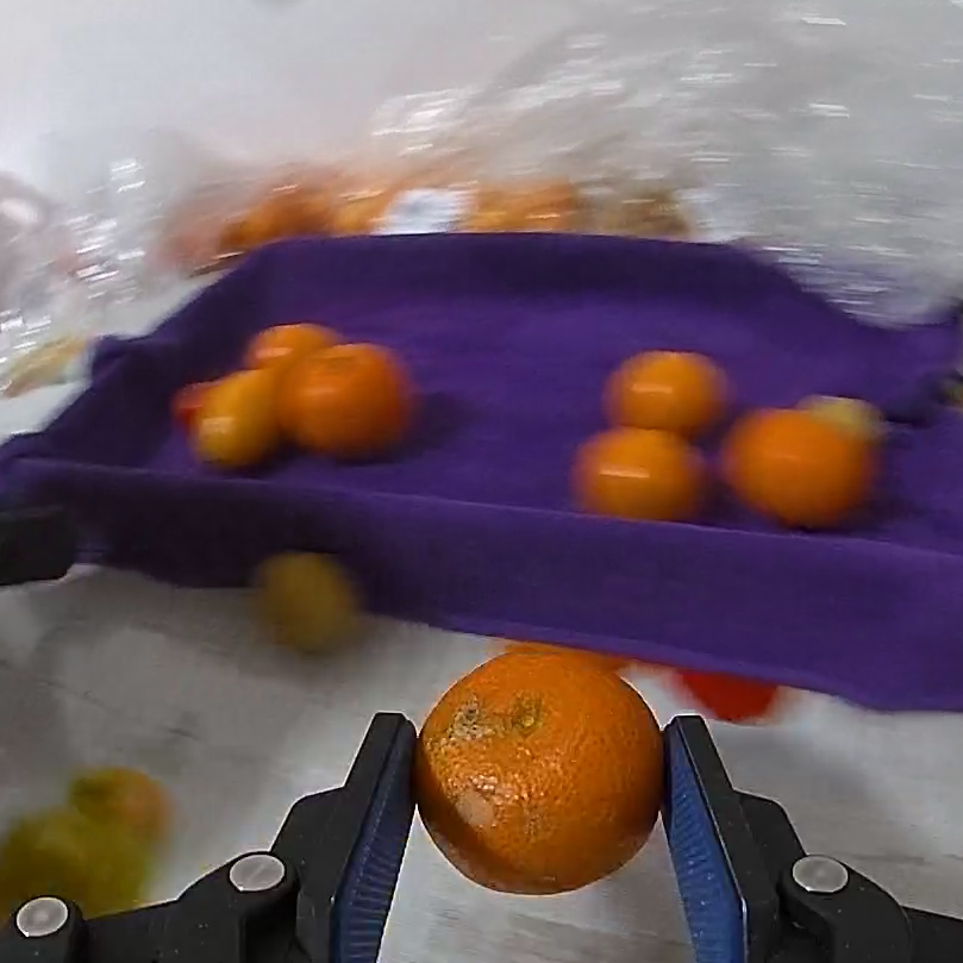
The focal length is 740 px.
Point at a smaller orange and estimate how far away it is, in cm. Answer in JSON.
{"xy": [632, 471], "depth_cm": 20.4}
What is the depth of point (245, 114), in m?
0.488
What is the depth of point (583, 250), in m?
0.329
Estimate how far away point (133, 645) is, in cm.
20.3
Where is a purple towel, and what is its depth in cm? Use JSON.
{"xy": [937, 605], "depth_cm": 15.5}
